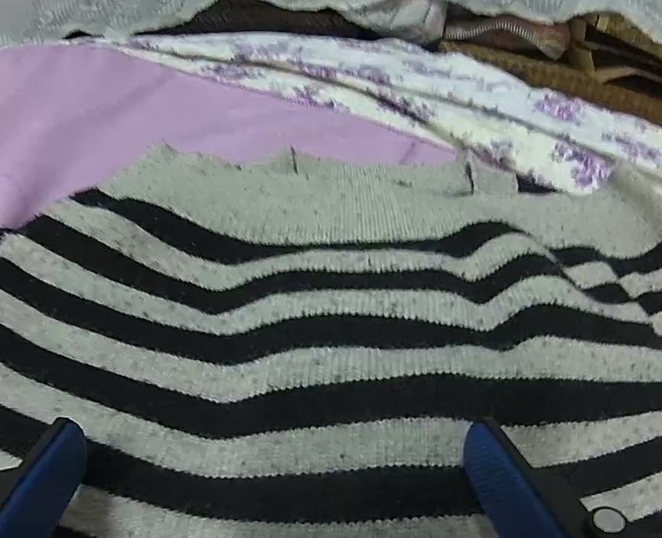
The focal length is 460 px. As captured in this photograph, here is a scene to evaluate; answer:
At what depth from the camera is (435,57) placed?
1.362 ft

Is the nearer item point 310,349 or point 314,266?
point 310,349

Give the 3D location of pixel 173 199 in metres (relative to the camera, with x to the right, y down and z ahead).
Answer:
(-0.072, -0.033, 0.201)

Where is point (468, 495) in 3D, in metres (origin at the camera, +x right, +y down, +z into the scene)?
(0.037, 0.057, 0.105)

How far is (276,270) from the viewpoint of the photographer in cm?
18.1

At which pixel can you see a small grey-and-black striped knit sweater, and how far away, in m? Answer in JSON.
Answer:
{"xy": [317, 343], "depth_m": 0.149}

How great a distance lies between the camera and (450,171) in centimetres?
27.6

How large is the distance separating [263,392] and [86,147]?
22.6 cm

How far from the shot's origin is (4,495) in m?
0.063

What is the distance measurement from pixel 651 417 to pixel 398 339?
10.8 centimetres

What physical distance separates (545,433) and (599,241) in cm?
14.7

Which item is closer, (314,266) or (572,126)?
(314,266)

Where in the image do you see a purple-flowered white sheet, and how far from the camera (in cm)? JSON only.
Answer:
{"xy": [539, 112], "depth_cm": 32.4}

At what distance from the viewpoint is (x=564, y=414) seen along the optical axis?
129 millimetres

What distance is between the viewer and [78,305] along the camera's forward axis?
15.3 cm

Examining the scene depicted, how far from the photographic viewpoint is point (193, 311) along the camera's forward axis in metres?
0.172

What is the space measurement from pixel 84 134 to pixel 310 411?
0.851 ft

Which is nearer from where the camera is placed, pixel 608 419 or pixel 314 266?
pixel 608 419

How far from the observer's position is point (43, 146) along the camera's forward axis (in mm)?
258
